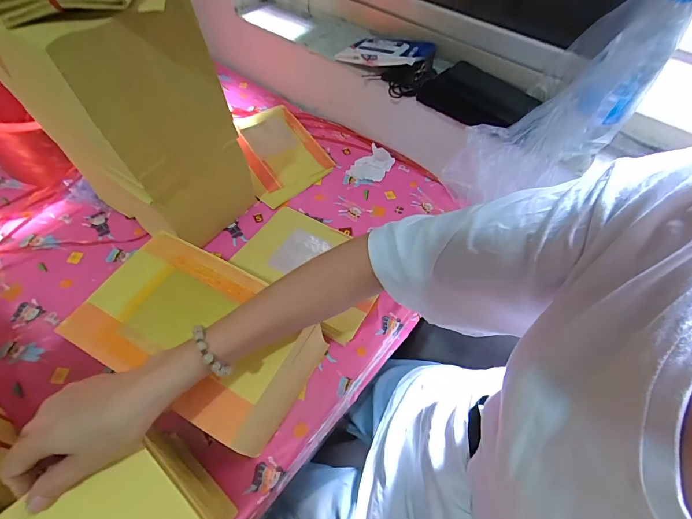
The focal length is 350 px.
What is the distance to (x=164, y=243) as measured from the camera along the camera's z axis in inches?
17.37

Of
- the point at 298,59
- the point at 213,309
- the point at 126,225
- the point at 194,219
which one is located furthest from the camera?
the point at 298,59

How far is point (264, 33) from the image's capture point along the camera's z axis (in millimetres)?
805

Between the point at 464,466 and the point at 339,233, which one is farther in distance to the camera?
the point at 339,233

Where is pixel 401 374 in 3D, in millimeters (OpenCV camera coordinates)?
(104, 215, 649)

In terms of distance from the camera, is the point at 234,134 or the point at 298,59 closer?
the point at 234,134

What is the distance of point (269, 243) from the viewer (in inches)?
22.42

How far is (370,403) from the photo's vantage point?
24.74 inches

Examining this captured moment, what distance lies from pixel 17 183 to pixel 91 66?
0.474 meters

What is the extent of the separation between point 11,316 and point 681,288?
2.418 ft

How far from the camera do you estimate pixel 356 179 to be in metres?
0.676

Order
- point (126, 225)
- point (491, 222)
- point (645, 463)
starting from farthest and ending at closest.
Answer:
point (126, 225), point (491, 222), point (645, 463)

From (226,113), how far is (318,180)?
9.19 inches

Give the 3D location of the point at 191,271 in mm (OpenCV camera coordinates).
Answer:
(-187, 15, 421)

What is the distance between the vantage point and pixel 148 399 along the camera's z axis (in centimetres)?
26.6

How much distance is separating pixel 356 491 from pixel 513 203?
506 millimetres

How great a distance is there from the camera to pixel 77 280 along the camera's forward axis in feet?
1.768

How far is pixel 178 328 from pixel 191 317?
1.7 cm

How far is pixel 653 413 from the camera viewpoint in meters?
0.170

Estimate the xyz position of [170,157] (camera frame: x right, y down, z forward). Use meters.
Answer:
(-0.231, -0.135, 0.459)

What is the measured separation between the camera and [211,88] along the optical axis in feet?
1.476

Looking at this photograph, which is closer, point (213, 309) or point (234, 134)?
point (213, 309)

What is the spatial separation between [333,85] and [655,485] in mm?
760
